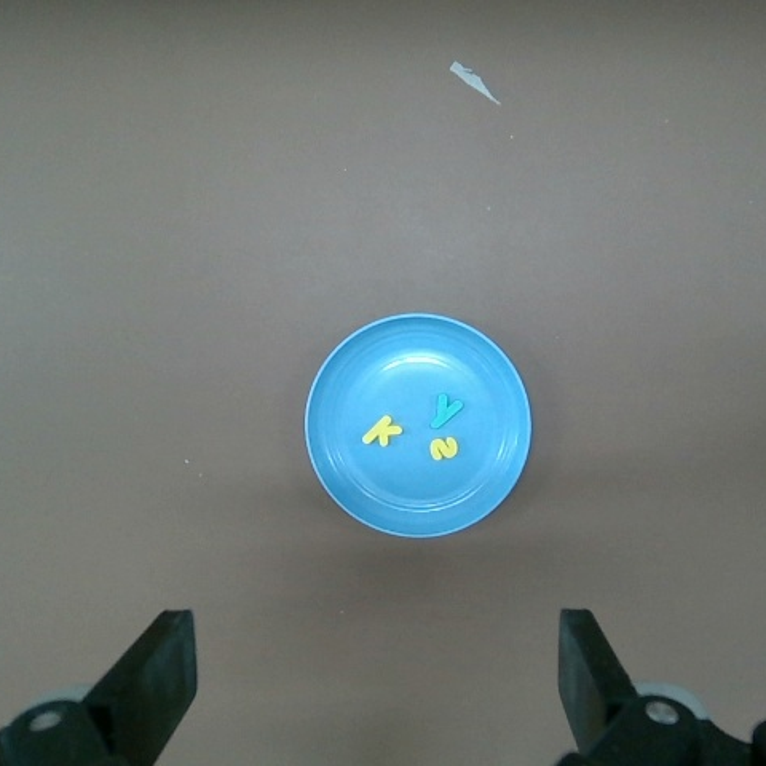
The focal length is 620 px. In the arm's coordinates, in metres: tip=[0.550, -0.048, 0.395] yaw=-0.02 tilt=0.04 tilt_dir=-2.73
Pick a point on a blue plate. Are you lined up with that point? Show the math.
Blue plate: pixel (418, 407)
Going straight down, the gripper lands at: (424, 412)
Gap right in the image ≈ -0.005 m
Gap up in the image ≈ 0.005 m
Image right, in the arm's axes = (cos(yaw), sin(yaw)) = (cos(-0.02), sin(-0.02)) = (1.000, -0.020)
Image up, in the arm's axes = (-sin(yaw), cos(yaw)) = (0.020, 1.000)
Move = gap right · image right + gap up · image up = -0.005 · (1.000, -0.020) + 0.005 · (0.020, 1.000) = (-0.005, 0.005) m
Target = tip + move = (0.550, -0.048) + (-0.005, 0.005) = (0.545, -0.043) m
Length of the move = √((-0.005)² + 0.005²) = 0.007 m
Lined up (within 0.02 m)? 0.007 < 0.02, so yes
